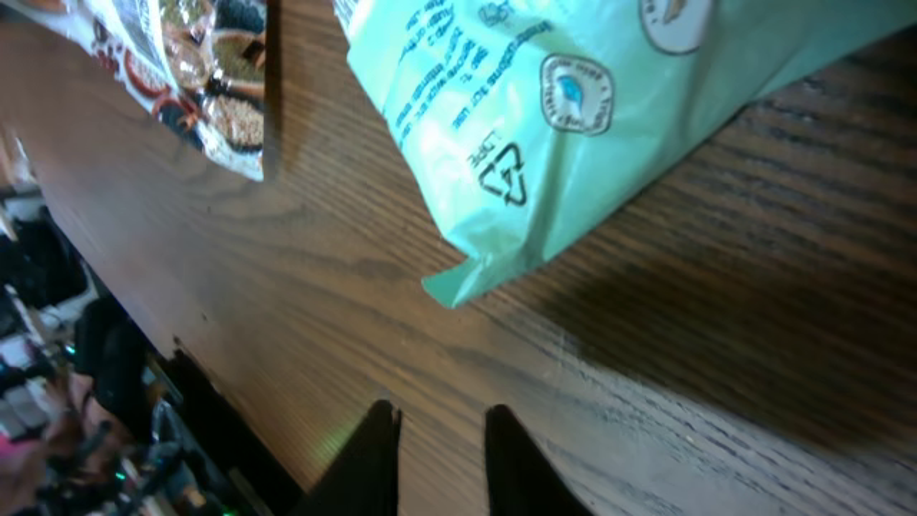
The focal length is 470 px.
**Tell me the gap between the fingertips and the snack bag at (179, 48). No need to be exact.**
roughly 12 cm

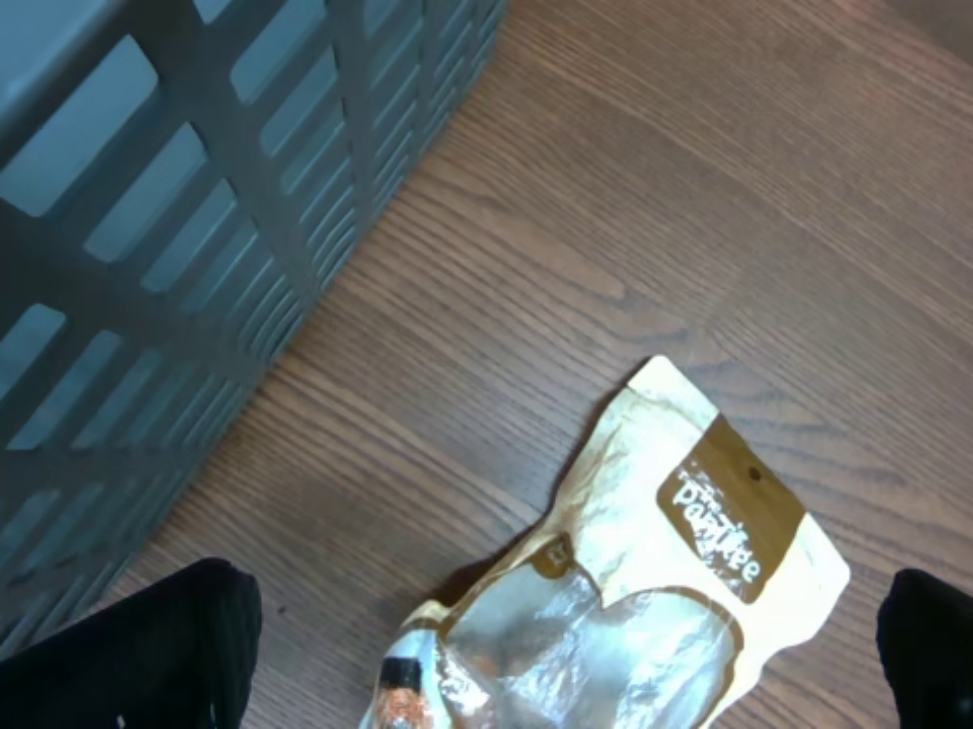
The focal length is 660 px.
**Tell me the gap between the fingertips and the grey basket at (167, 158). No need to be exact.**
roughly 10 cm

